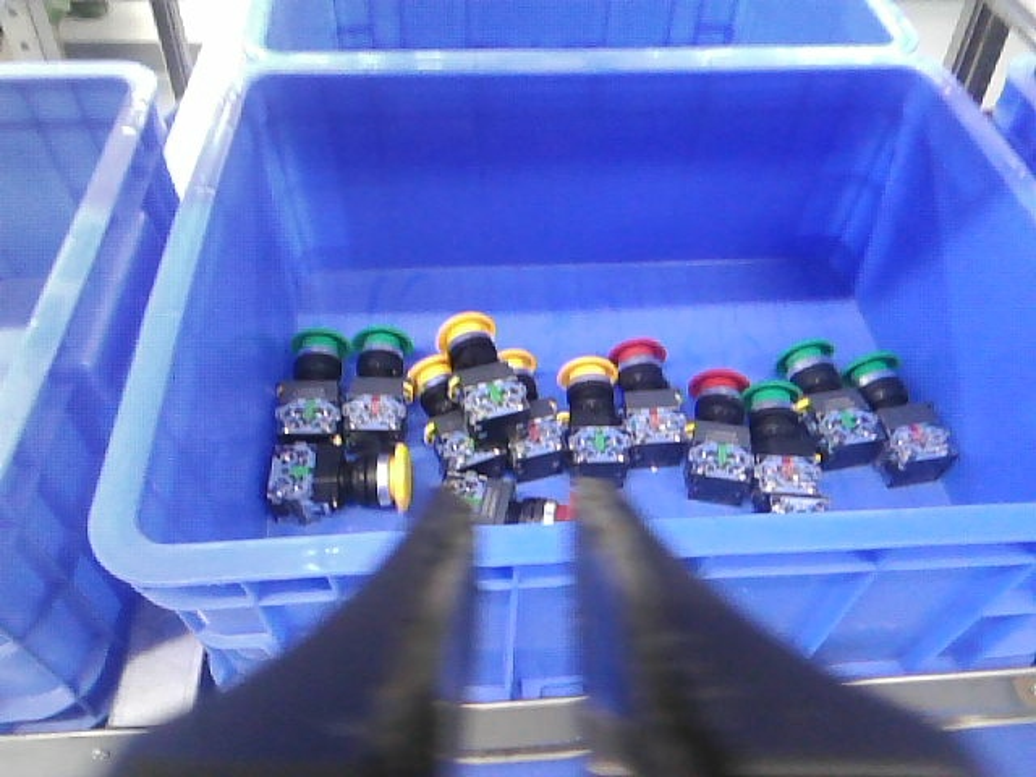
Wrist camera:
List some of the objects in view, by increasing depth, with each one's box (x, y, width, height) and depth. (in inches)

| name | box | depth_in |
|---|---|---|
| blue plastic bin | [0, 65, 175, 667] | 15.0 |
| blue plastic bin | [91, 52, 945, 647] | 22.1 |

